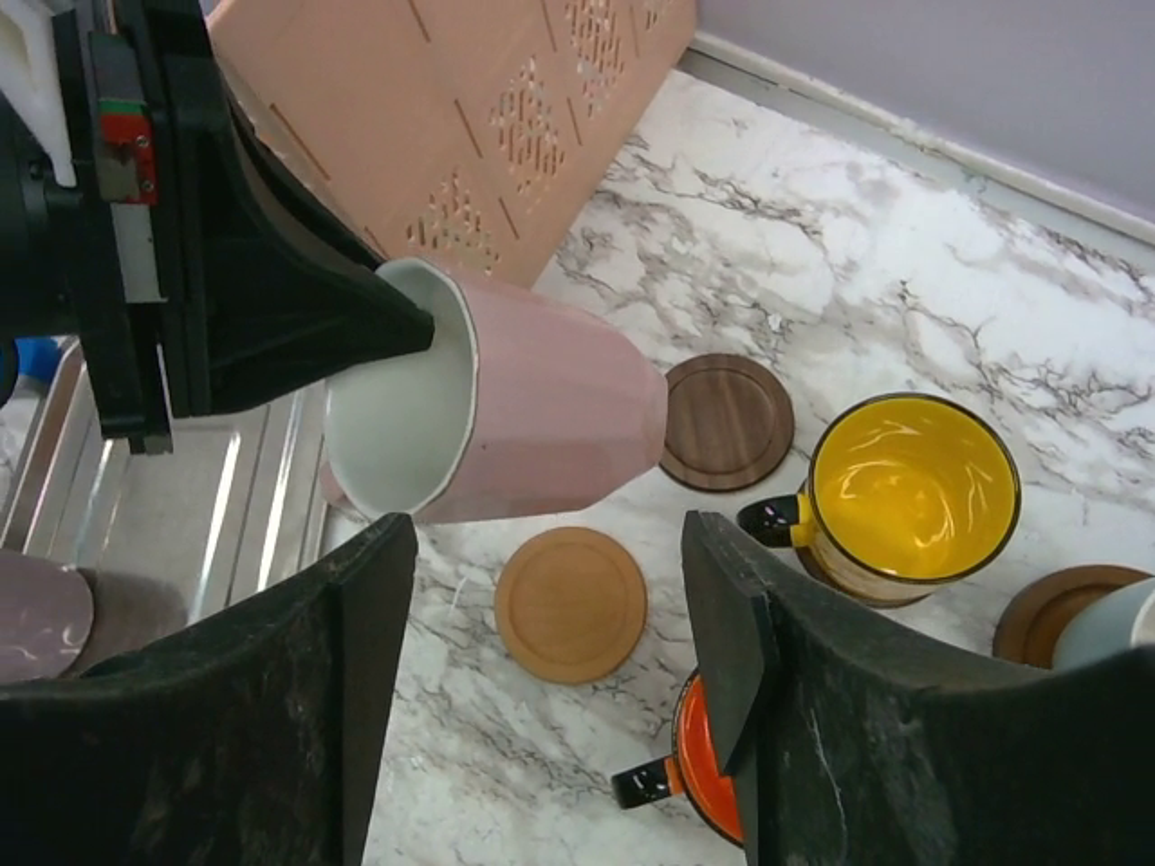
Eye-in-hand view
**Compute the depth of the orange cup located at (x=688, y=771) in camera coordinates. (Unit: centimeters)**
It's roughly 29.6cm from the lens.

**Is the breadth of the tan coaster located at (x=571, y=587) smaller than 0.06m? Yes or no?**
No.

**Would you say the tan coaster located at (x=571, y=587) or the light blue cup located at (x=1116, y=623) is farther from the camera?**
The tan coaster lies farther out.

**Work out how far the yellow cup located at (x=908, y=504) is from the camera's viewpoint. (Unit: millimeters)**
It's 386mm away.

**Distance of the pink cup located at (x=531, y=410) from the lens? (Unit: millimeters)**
Maybe 211mm.

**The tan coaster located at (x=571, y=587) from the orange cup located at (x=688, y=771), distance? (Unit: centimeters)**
About 14.1cm apart.

